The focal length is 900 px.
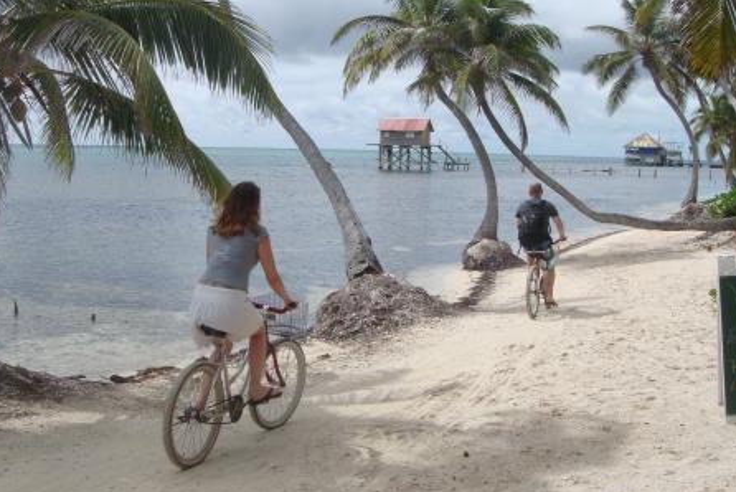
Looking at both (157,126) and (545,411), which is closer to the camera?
(545,411)

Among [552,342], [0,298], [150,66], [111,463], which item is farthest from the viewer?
[0,298]

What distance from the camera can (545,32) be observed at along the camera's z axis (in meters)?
22.3

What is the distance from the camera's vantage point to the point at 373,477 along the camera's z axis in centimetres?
526

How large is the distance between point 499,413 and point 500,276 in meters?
13.2

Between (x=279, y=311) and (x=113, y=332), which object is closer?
(x=279, y=311)

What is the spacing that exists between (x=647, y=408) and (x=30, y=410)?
522 centimetres

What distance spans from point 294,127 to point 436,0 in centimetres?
778

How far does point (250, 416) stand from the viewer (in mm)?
6957

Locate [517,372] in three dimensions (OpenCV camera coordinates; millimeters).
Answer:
(1321, 1116, 7917)

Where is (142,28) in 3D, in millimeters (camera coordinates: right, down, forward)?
(-2121, -2044, 8505)

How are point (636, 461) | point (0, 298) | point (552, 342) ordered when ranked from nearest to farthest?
point (636, 461) → point (552, 342) → point (0, 298)

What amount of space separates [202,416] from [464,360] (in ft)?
13.3

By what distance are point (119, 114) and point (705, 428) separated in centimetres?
602

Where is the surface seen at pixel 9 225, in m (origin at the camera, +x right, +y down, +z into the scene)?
(-14.82, -0.85, 37.35)

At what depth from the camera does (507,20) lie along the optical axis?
22.0m

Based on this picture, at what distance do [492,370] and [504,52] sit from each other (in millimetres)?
14900

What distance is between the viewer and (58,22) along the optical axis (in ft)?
25.4

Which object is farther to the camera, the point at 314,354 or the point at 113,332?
the point at 113,332

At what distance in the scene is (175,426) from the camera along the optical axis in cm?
547

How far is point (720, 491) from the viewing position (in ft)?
14.7

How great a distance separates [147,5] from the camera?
28.0ft

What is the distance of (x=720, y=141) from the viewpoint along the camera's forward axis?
4570 cm
